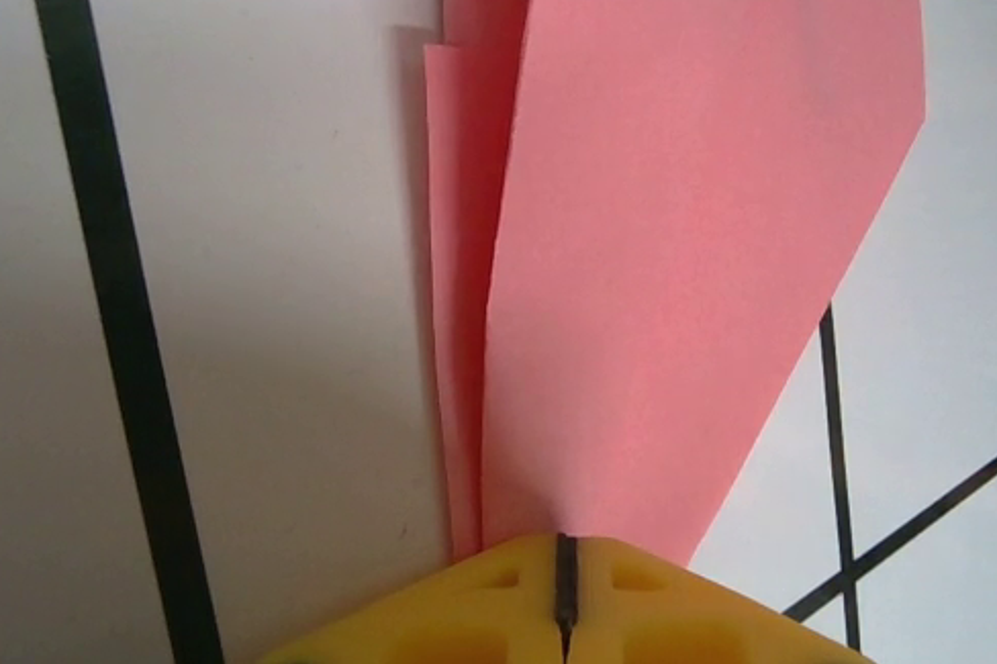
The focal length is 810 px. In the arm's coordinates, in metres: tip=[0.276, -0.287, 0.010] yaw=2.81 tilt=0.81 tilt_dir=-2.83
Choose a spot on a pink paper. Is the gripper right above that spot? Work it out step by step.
Pink paper: pixel (724, 97)
Where the gripper would land: (544, 569)
Gap right in the picture ≈ 0.030 m
Gap up in the picture ≈ 0.059 m
Picture right, in the arm's axes = (cos(yaw), sin(yaw)) = (cos(2.81), sin(2.81)) = (-0.946, 0.326)
Picture up, in the arm's axes = (-sin(yaw), cos(yaw)) = (-0.326, -0.946)
Move = gap right × picture right + gap up × picture up = 0.030 × (-0.946, 0.326) + 0.059 × (-0.326, -0.946) = (-0.048, -0.046) m
Target = tip + move = (0.276, -0.287) + (-0.048, -0.046) = (0.228, -0.333) m
Length of the move = √((-0.048)² + (-0.046)²) = 0.066 m
Lined up (within 0.02 m)? 0.066 ≥ 0.02, so no
